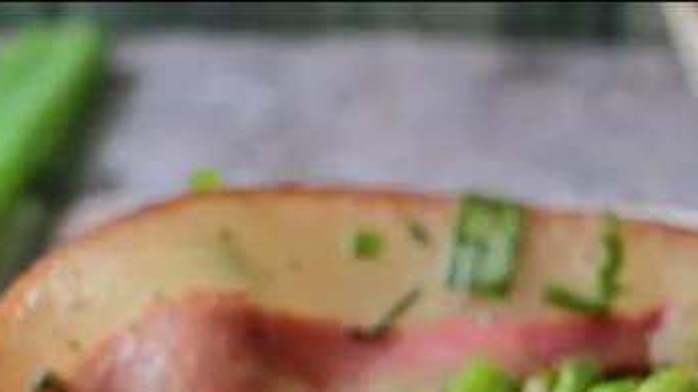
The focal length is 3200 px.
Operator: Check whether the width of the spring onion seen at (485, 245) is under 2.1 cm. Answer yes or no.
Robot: yes
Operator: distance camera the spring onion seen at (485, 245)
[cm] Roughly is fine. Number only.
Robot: 43
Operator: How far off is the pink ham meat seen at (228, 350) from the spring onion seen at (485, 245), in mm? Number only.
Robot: 41
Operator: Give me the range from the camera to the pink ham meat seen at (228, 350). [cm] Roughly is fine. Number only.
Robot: 42
